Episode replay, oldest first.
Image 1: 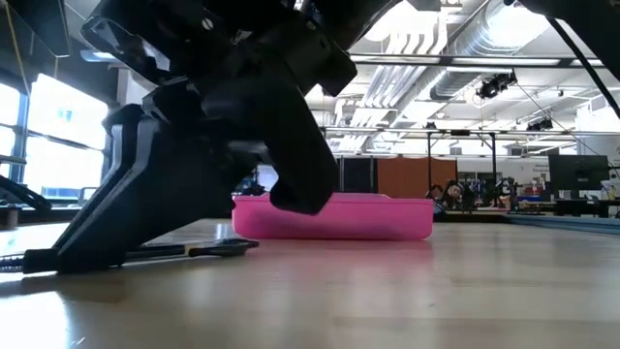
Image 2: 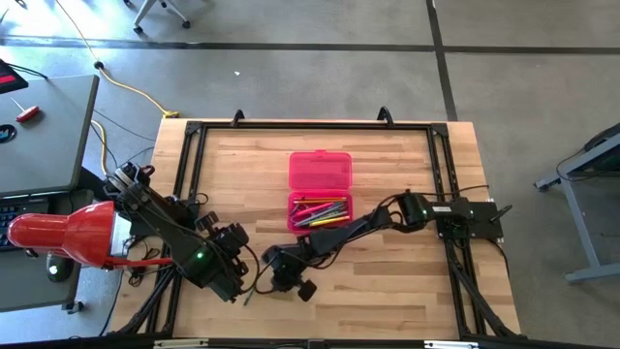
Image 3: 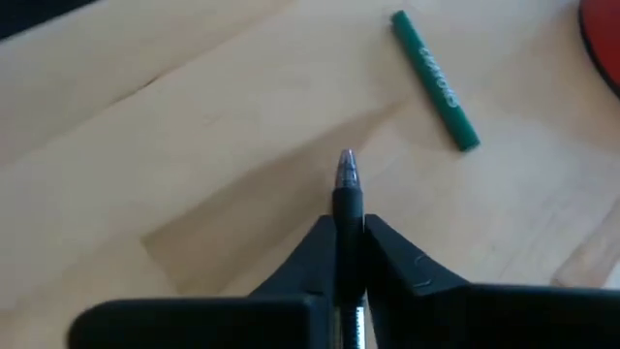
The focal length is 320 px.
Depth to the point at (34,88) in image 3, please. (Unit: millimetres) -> 93 mm
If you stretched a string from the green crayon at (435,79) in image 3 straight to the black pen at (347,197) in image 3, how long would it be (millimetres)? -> 58 mm
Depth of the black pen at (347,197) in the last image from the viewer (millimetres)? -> 86 mm
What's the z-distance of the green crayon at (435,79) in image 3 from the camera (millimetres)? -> 111 mm
